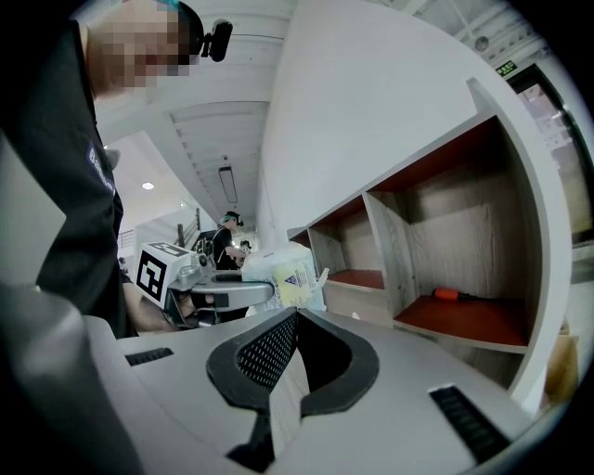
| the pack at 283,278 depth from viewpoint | 7.1 inches |
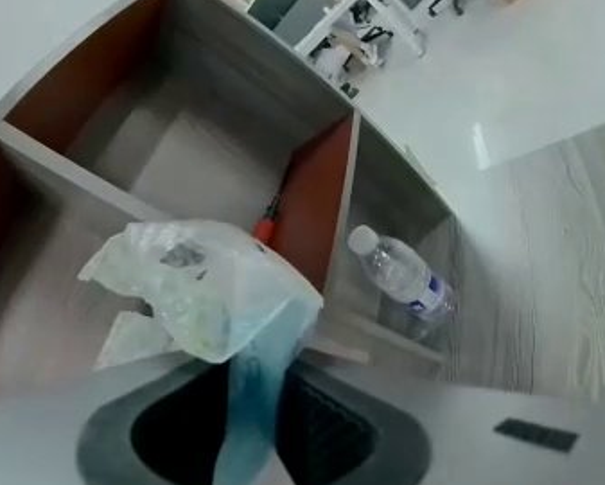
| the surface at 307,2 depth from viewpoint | 71.4 inches |
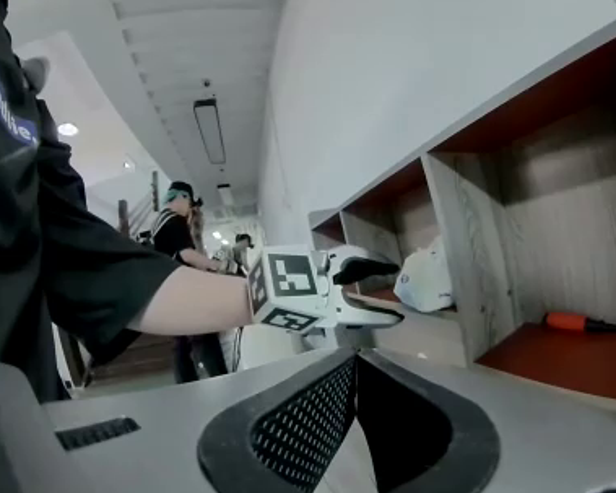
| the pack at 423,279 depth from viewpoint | 12.6 inches |
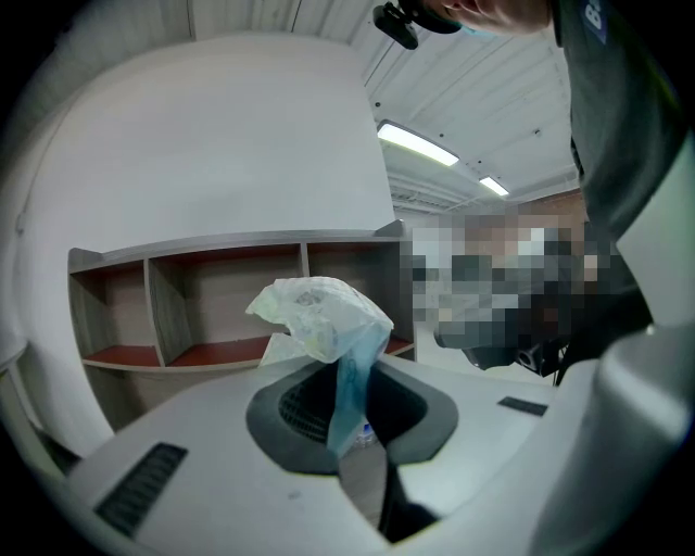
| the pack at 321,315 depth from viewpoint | 3.2 inches |
